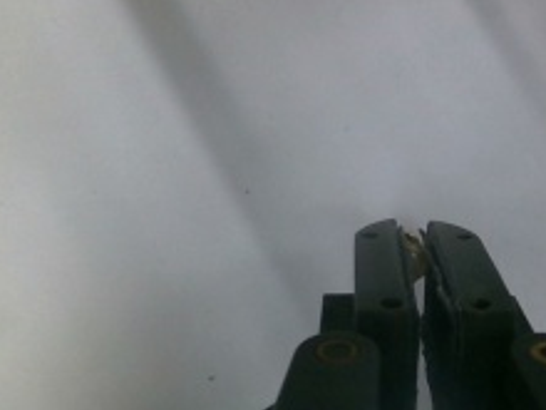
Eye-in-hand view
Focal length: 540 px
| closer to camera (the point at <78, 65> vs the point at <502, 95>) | the point at <502, 95> |
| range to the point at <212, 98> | 0.133 meters |
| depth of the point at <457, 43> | 0.119 meters |
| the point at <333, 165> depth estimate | 0.125 meters |
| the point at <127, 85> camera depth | 0.138 meters |
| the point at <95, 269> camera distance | 0.139 meters |
